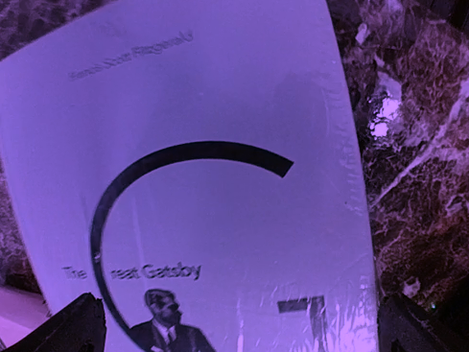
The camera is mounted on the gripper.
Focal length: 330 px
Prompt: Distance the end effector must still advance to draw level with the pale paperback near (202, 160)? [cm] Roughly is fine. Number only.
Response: 3

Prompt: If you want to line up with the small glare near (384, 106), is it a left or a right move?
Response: right

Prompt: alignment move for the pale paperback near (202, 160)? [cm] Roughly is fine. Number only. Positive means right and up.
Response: (-1, +4)

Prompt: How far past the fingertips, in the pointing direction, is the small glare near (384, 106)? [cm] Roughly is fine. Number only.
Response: 6

